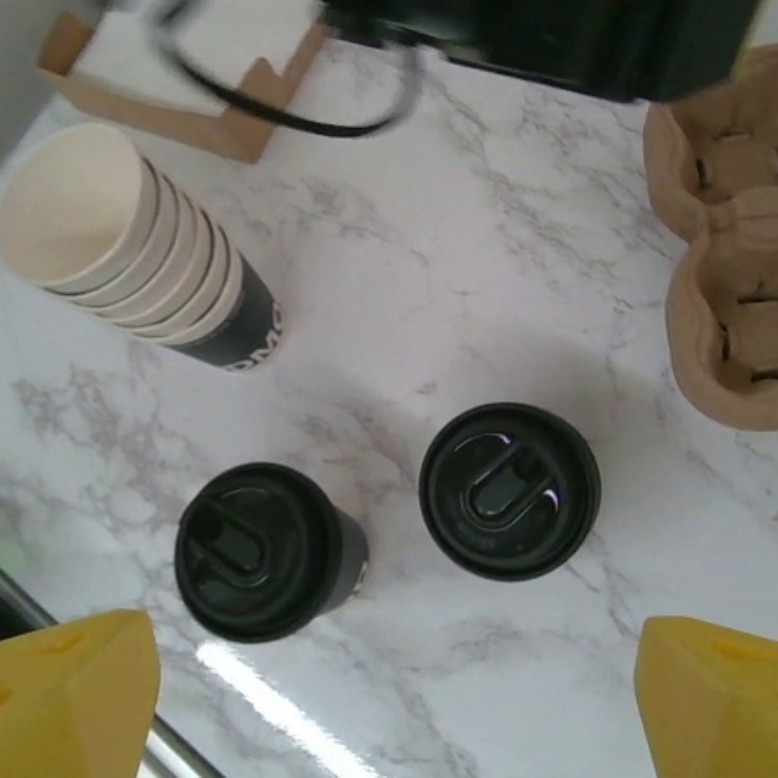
Prompt: If the gripper travels 40cm the way it's pointing, do its fingertips pass the point level with the lid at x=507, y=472? (Y/N)
Response: Y

Prompt: Would the lid need to travel left to come in line with the gripper, which stays still? (Y/N)
Response: Y

